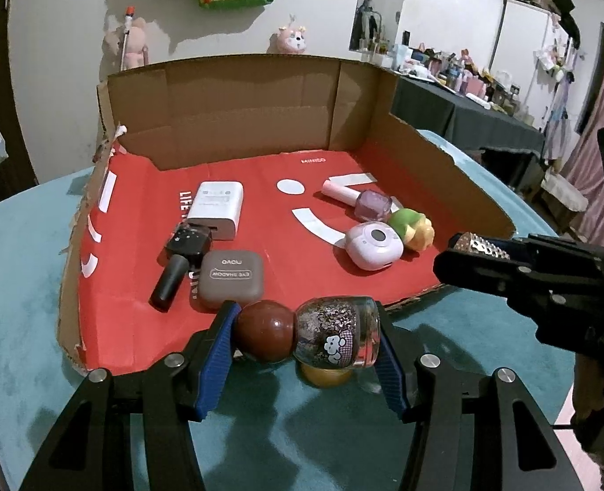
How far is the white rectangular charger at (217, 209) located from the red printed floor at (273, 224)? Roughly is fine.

6 cm

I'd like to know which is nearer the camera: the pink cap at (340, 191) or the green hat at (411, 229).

The green hat

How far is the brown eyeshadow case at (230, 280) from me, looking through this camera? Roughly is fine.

19 cm

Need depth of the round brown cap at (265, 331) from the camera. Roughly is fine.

9 cm

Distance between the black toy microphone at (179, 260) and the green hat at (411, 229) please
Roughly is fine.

20 cm

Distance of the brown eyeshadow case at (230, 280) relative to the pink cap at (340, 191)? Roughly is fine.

16 cm

